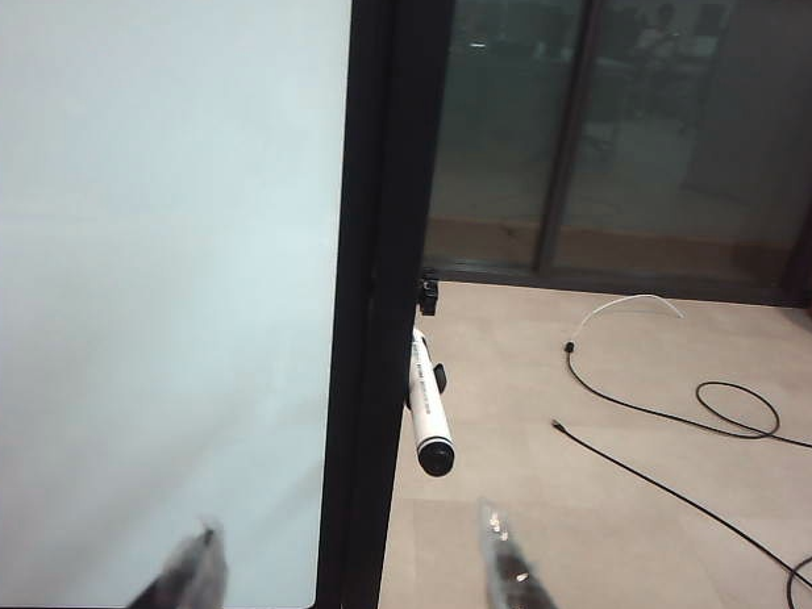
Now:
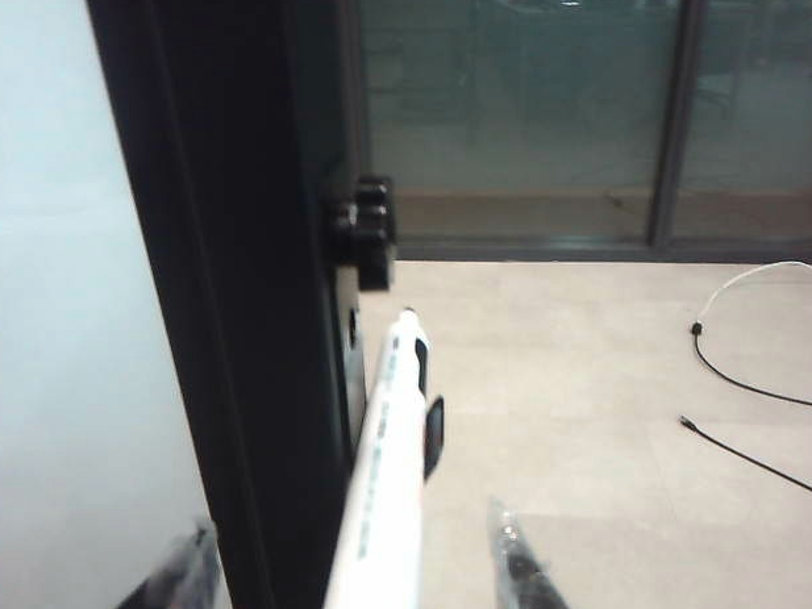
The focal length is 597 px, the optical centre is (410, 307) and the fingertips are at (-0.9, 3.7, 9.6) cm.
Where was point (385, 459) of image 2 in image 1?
[426, 384]
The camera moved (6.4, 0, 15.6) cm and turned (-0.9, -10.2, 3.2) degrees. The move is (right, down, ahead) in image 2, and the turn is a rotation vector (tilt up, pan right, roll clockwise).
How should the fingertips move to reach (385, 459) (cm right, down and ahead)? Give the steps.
In image 1: (426, 384)
Lens distortion: small
Corrected for the turn = (426, 384) rotated by (0.9, 10.2, -3.2) degrees = (538, 372)
Parallax in x = 538 - 385 = 153 px
Pixels from centre = 538 - 410 = 128 px
Depth = (focal length × move right - pixels from centre × move ahead) / parallax = (597 × 6.4 - 128 × 15.6) / 153 = (3820.8 - 1996.8) / 153 = 1824 / 153 = 11.9 cm
Right of the camera = (x - centre x) × depth / focal length = (385 - 410) × 11.9 / 597 = -0.5 cm
Down from the camera = (y - centre y) × depth / focal length = (459 - 307) × 11.9 / 597 = 3.0 cm
Offset = (right, down, depth) - fingertips = (-0.5, 3.0, 11.9) - (-0.9, 3.7, 9.6) = (0.4, -0.7, 2.3) cm
Between the fingers? no
